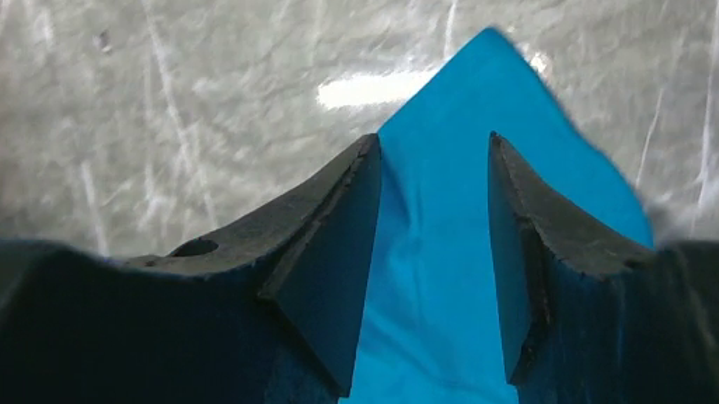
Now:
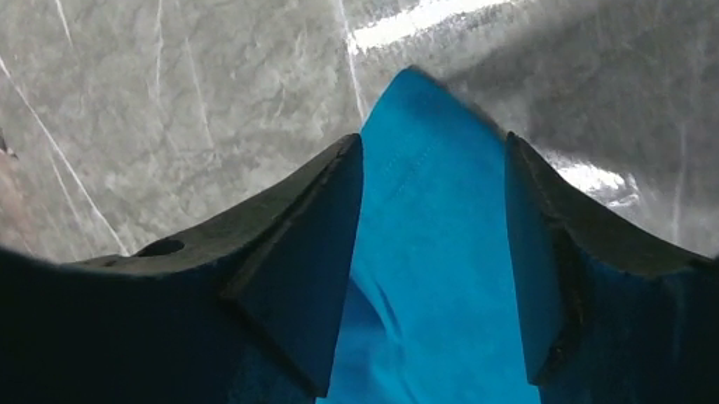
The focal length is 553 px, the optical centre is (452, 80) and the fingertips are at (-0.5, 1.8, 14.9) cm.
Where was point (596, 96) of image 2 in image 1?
[611, 64]
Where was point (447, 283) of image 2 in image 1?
[473, 188]
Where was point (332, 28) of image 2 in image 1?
out of view
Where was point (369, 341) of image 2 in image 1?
[393, 233]
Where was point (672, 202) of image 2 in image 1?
[645, 139]
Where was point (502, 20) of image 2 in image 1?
[564, 6]
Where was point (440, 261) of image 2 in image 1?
[472, 170]
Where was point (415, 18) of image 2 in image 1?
out of view
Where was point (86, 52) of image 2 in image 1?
out of view
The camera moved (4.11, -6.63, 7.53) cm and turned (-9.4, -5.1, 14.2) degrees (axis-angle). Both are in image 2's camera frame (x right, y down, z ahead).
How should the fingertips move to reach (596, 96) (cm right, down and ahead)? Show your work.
In image 1: (611, 64)
Lens distortion: small
Corrected for the turn = (611, 64) rotated by (9.4, 5.1, -14.2) degrees = (649, -76)
Shift in y = -76 − 96 = -172 px
Pixels from centre = -76 − 80 = -156 px
Depth = (focal length × move down − pixels from centre × move ahead) / shift = (553 × (-6.63) − (-156) × 7.53) / (-172) = (-3666.39 − (-1174.68)) / (-172) = -2491.71 / (-172) = 14.5 cm
Right of the camera = (x − centre x) × depth / focal length = (596 − 452) × 14.5 / 553 = 3.8 cm
Down from the camera = (y − centre y) × depth / focal length = (96 − 80) × 14.5 / 553 = 0.4 cm
From the fingertips = (right, down, depth) − fingertips = (3.8, 0.4, 14.5) − (-0.5, 1.8, 14.9) = (4.3, -1.4, -0.4) cm
Between the fingers? maybe
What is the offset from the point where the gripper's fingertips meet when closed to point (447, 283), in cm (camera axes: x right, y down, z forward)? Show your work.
In image 1: (473, 188)
Lens distortion: small
Corrected for the turn = (473, 188) rotated by (9.4, 5.1, -14.2) degrees = (536, 83)
Shift in y = 83 − 283 = -200 px
Pixels from centre = 83 − 80 = 3 px
Depth = (focal length × move down − pixels from centre × move ahead) / shift = (553 × (-6.63) − 3 × 7.53) / (-200) = (-3666.39 − 22.59) / (-200) = -3688.98 / (-200) = 18.4 cm
Right of the camera = (x − centre x) × depth / focal length = (447 − 452) × 18.4 / 553 = -0.2 cm
Down from the camera = (y − centre y) × depth / focal length = (283 − 80) × 18.4 / 553 = 6.8 cm
From the fingertips = (right, down, depth) − fingertips = (-0.2, 6.8, 18.4) − (-0.5, 1.8, 14.9) = (0.3, 5.0, 3.5) cm
Between the fingers? no
